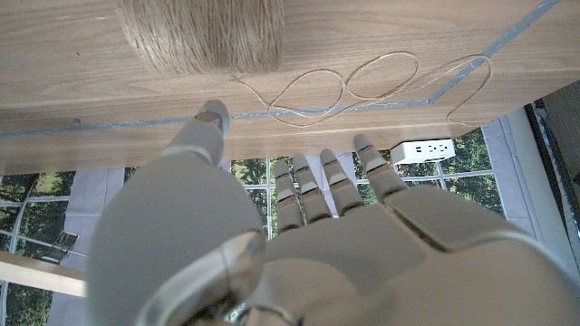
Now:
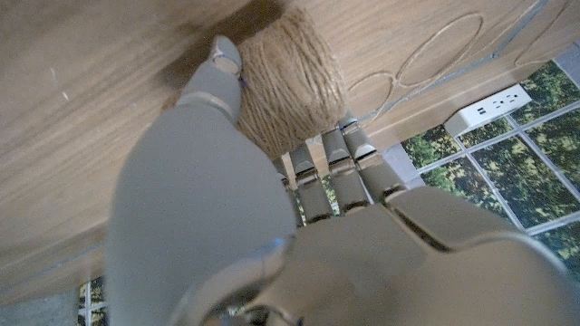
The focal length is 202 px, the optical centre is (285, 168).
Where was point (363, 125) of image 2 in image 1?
[316, 118]
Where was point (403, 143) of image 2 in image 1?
[354, 153]
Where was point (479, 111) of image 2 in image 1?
[417, 149]
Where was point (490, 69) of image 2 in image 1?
[428, 114]
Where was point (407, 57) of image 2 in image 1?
[355, 68]
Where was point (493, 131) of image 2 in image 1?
[423, 171]
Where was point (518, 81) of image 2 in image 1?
[453, 138]
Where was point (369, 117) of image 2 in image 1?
[320, 112]
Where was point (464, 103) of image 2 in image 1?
[409, 138]
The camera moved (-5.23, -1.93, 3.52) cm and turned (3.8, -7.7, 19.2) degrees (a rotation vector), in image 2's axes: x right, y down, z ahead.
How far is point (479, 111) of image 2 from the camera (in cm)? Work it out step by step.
Match in image 1: (417, 149)
Lens distortion: small
Corrected for the turn = (417, 149) rotated by (-3.8, 7.7, -19.2) degrees = (444, 110)
Shift in x = 444 - 479 = -35 px
Pixels from centre = 444 - 285 = 159 px
Depth = (focal length * move right - pixels from centre * move ahead) / shift = (202 * (-5.23) - 159 * 3.52) / (-35) = (-1056.46 - 559.68) / (-35) = -1616.14 / (-35) = 46.2 cm
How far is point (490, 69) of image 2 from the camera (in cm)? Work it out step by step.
Match in image 1: (428, 114)
Lens distortion: small, but non-square pixels can throw off triangulation
Estimated depth: about 34.6 cm
